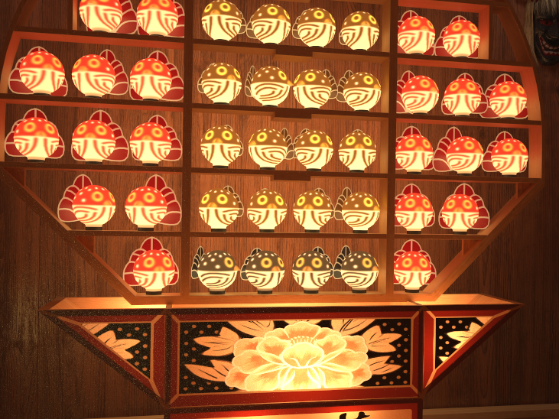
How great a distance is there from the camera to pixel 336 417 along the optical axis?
228 centimetres

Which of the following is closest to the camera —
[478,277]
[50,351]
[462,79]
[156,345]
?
[156,345]

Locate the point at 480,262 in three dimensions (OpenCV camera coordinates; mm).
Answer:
(955, 252, 3148)

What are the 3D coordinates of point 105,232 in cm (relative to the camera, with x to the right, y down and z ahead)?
(-58, 8, 230)

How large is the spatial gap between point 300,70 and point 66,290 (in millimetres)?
1380

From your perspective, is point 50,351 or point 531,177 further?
point 50,351

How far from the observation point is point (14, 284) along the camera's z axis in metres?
2.86

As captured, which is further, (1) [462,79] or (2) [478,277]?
(2) [478,277]

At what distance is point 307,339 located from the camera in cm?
226

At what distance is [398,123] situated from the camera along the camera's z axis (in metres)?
3.10

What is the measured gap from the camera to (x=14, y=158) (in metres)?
2.87

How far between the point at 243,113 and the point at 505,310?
1.17 meters

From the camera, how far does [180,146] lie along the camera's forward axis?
244cm

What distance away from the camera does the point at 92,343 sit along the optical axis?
2168mm

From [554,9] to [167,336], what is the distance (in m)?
2.32

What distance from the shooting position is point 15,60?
9.42ft

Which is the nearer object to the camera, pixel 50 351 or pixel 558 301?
pixel 50 351

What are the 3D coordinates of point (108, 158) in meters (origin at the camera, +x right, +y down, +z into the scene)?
(-0.60, -0.18, 2.42)

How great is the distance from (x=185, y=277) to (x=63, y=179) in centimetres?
88

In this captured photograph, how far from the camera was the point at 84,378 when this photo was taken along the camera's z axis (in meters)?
2.89

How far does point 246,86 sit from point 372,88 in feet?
1.47

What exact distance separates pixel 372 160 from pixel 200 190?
859 millimetres

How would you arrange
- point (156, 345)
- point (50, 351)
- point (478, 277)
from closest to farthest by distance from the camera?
point (156, 345) < point (50, 351) < point (478, 277)
